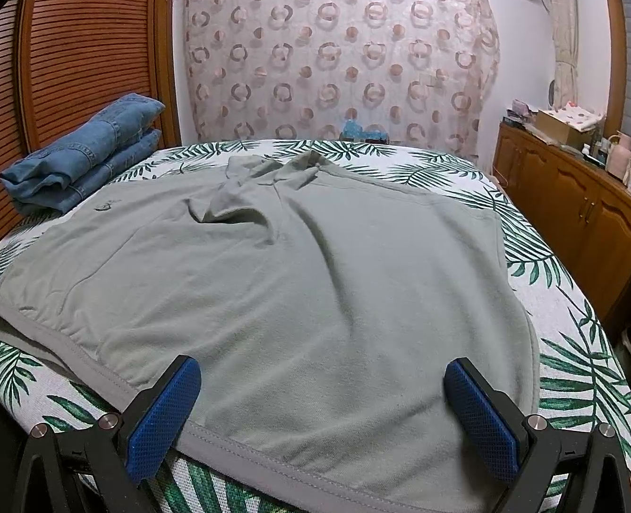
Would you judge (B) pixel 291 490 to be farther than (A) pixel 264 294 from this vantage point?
No

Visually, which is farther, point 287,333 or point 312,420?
point 287,333

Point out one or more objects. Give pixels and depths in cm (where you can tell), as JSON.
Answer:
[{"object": "wooden slatted door", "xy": [84, 50]}, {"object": "leaf-print bed", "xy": [575, 333], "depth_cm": 10.6}, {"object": "grey-green polo shirt", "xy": [305, 286], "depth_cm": 14.8}, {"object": "patterned curtain", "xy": [338, 54], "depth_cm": 179.6}, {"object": "low wooden cabinet", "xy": [598, 210]}]

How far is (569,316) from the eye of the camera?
116mm

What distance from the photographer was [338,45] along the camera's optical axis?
1758 millimetres

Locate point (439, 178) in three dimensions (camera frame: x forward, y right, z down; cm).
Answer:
(29.5, 12.9, -8.4)

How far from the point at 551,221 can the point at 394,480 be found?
1.76 meters

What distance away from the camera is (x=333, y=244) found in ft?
0.57

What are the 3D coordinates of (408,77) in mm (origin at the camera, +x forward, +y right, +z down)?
(1818, 644, -1289)

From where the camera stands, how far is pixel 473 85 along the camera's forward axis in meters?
1.73

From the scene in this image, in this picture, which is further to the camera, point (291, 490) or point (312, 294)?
point (312, 294)

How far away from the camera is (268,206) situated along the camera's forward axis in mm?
217

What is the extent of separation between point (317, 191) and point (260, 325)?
14.5 centimetres

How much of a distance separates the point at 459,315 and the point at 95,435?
14.8 centimetres

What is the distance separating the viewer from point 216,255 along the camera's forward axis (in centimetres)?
17.1

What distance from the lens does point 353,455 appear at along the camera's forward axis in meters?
0.08

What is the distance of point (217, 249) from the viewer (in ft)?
0.58

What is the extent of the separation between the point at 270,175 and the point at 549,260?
243 mm
